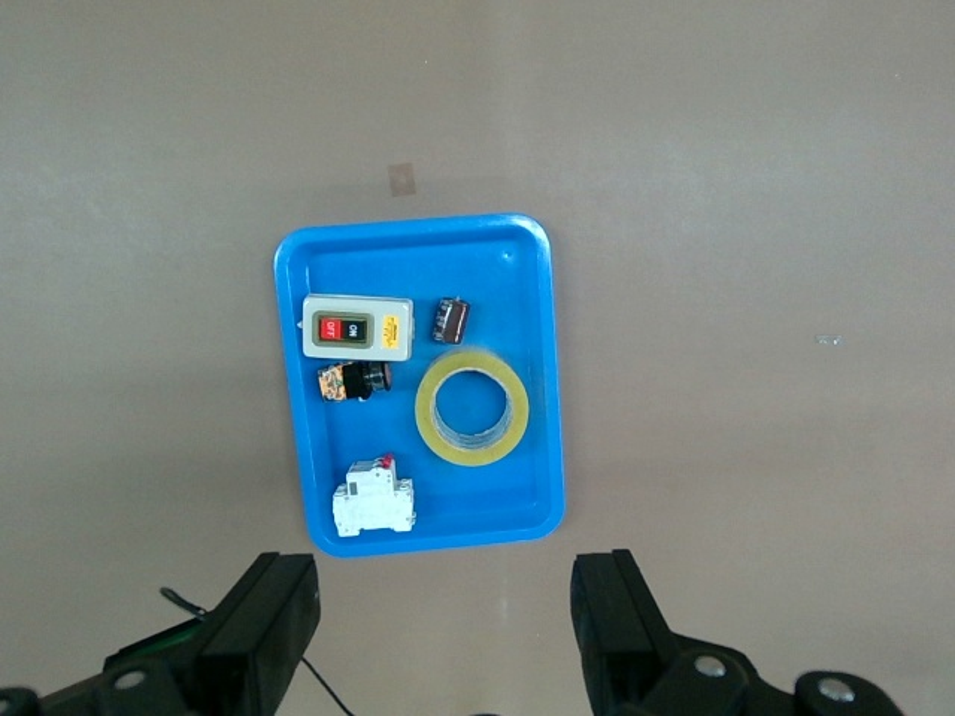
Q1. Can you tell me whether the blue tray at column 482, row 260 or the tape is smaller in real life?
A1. tape

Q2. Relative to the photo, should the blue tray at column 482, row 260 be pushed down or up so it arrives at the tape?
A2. down

